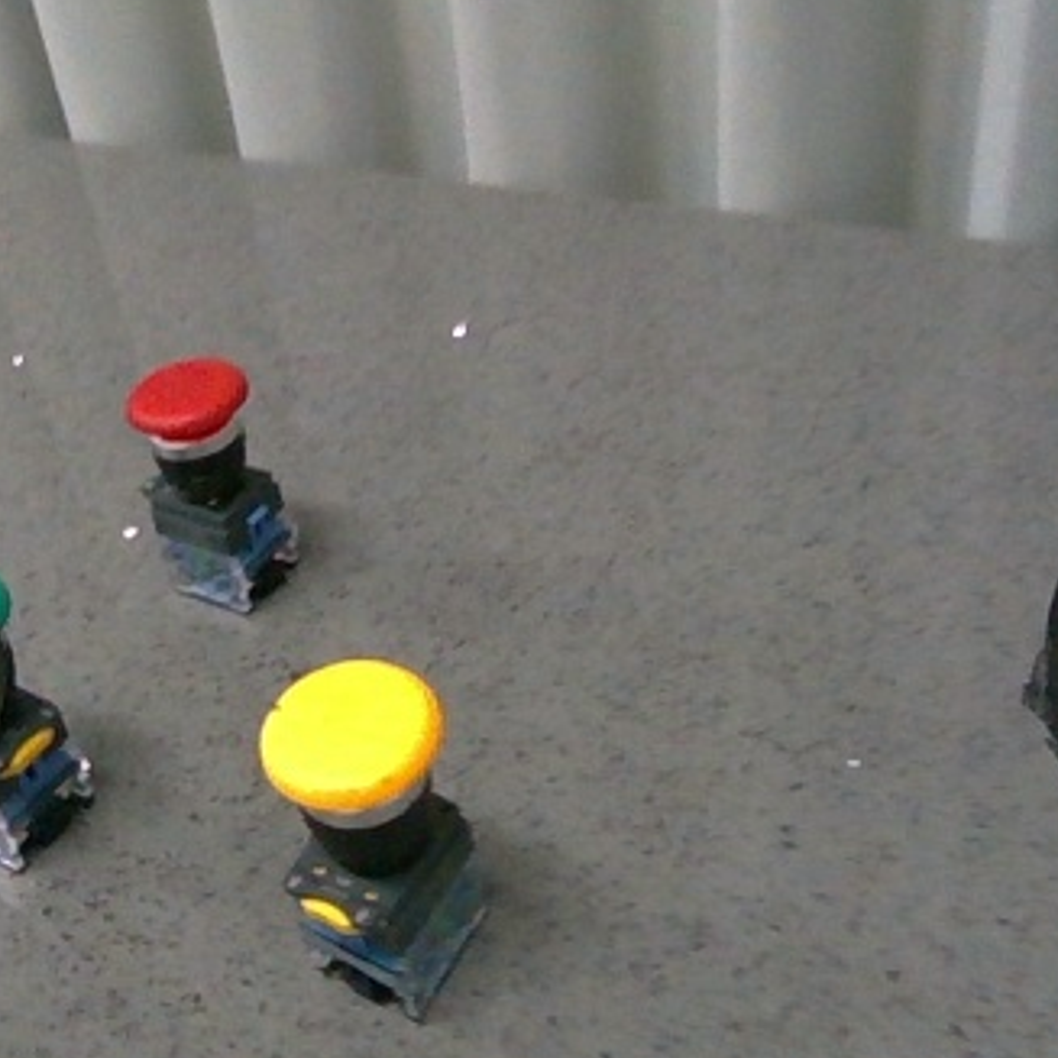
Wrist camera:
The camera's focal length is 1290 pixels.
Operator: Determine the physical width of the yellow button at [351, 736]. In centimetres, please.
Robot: 3.9 cm
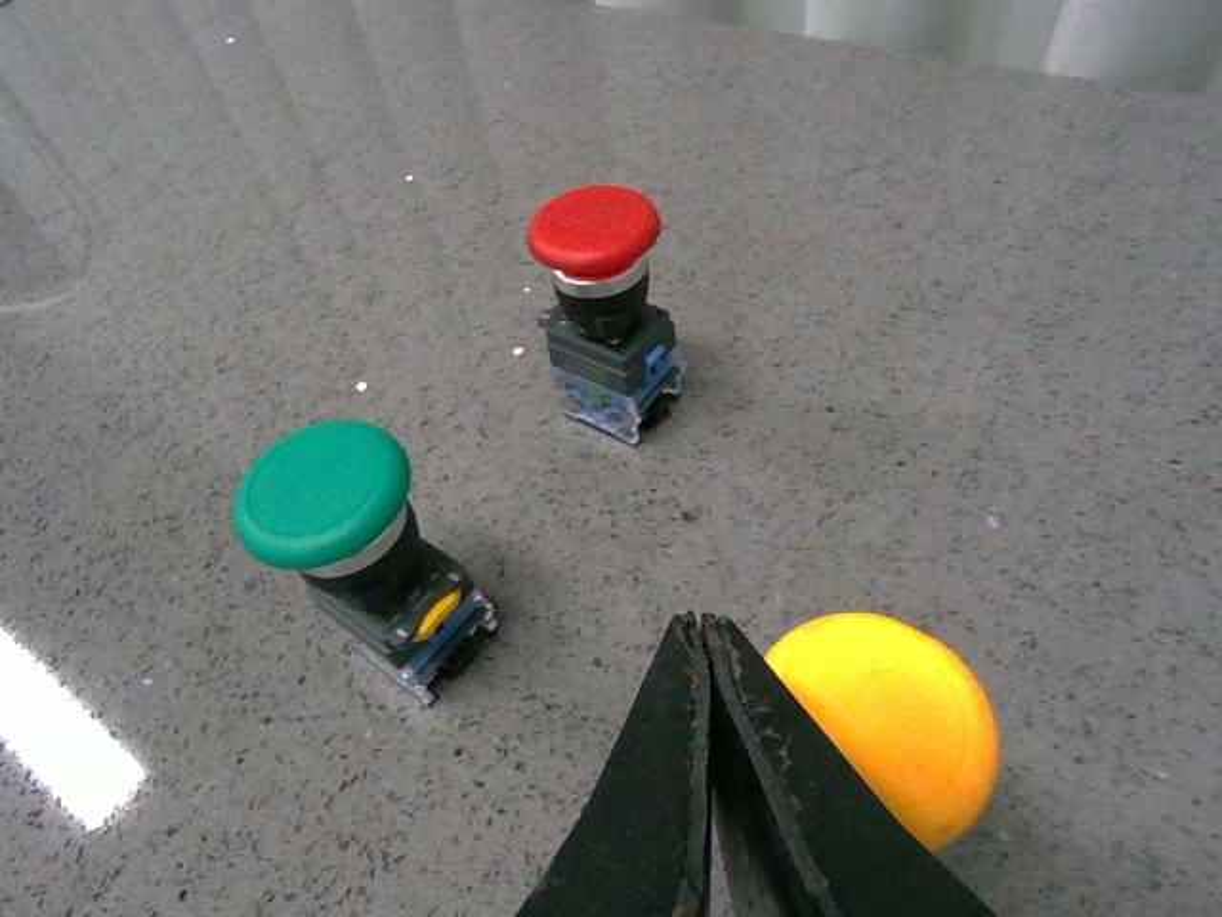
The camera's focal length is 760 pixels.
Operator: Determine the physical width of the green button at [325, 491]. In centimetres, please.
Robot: 4.0 cm
